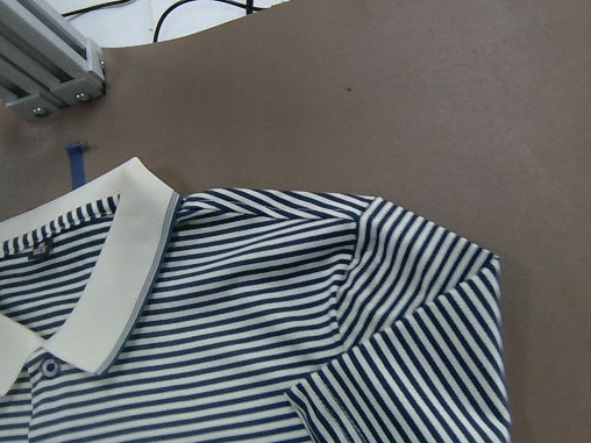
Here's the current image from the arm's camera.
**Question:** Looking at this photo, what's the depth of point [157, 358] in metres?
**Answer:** 0.311 meters

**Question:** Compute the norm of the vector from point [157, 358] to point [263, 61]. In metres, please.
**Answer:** 0.193 meters

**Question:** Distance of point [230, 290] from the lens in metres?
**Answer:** 0.306 meters

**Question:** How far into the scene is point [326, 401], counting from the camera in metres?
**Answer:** 0.269 meters

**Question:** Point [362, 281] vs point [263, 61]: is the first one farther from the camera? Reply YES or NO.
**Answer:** NO

